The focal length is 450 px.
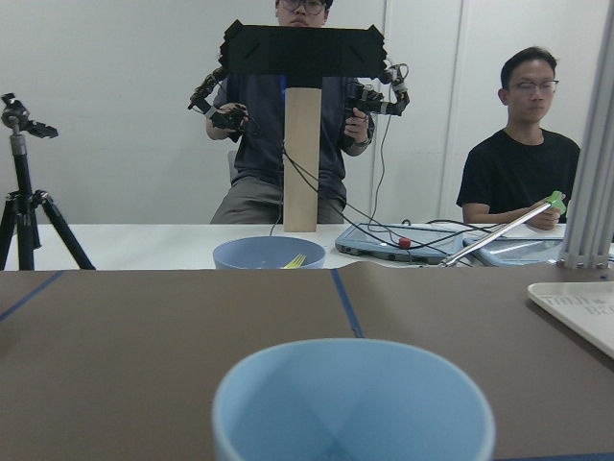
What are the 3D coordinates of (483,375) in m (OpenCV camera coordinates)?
(0.162, 0.131, 0.412)

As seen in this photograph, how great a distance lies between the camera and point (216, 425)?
168 millimetres

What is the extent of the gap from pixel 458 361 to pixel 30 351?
41.7cm

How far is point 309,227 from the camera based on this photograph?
1272 mm

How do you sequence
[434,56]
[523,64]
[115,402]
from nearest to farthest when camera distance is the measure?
[115,402], [523,64], [434,56]

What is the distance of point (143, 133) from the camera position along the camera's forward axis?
2408mm

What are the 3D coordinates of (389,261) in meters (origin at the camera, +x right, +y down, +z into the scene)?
(0.187, 0.066, 1.023)

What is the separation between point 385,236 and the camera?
112.8cm

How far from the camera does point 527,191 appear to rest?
1.69 metres

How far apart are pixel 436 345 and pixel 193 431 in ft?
0.85

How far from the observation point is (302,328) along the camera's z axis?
49.2cm

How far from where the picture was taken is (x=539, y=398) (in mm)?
380

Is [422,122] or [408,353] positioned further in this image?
[422,122]

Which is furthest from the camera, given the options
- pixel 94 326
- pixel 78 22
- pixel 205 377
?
pixel 78 22

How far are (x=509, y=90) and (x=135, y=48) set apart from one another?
5.919ft

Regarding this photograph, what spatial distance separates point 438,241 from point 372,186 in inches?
61.86

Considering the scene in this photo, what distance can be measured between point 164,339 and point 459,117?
2.48m

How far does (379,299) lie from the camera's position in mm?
573

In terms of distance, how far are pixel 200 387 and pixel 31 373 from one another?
15.7cm

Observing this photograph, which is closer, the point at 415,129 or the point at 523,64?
the point at 523,64

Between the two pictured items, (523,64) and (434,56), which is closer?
(523,64)

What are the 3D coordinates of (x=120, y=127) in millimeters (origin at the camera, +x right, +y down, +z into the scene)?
(-1000, -565, 2384)

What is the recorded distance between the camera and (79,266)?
0.85 metres
